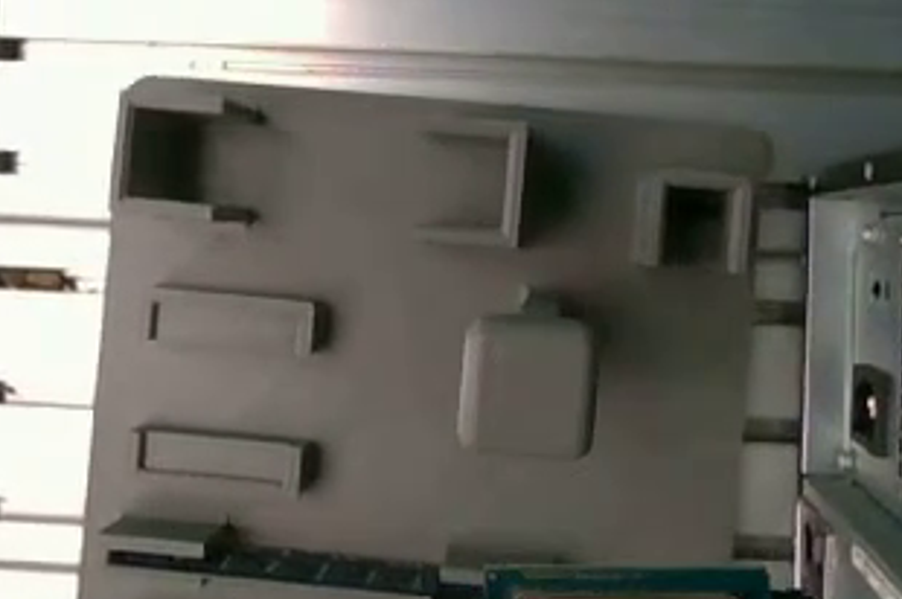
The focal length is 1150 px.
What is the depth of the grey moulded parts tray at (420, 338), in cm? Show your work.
True size ≈ 21.7 cm
Edge pixels: (99, 379), (743, 432)
Apparent size = √((743 - 99)² + (432 - 379)²) = 646 px
Depth = focal length × true size / apparent size = 1150 × 21.7 / 646 = 38.6 cm
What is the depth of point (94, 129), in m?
0.398
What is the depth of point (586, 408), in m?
0.247
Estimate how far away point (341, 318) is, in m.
0.387
